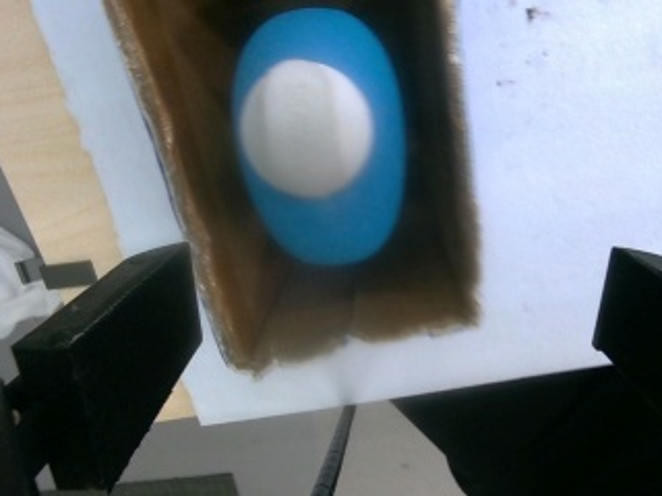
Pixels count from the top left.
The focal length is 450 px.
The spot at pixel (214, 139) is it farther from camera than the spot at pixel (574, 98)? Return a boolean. false
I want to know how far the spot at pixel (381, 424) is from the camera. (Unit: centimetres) Roughly 110.3 cm from the viewpoint.
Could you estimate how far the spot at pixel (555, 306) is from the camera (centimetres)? Depth: 32.5 cm.
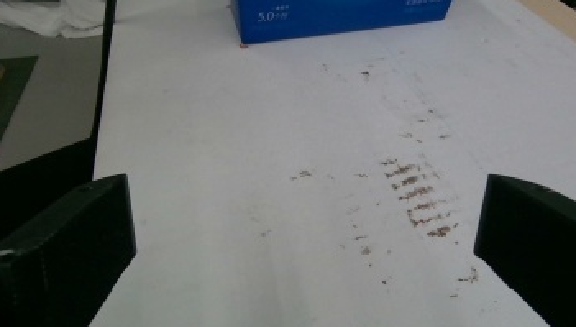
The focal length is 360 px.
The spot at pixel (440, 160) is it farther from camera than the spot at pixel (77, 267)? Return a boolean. true
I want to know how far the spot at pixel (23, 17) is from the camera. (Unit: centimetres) Roughly 163.3 cm from the viewpoint.
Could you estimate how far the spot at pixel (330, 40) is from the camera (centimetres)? Depth: 40.3 cm.
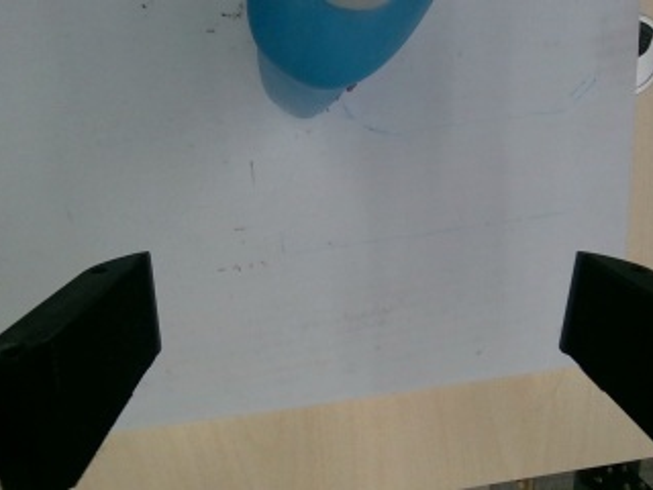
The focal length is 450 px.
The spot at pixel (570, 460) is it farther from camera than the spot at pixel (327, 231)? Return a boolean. true
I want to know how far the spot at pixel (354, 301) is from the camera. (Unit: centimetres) Roughly 32.1 cm from the viewpoint.
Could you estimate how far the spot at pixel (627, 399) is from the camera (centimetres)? Depth: 8.3 cm.
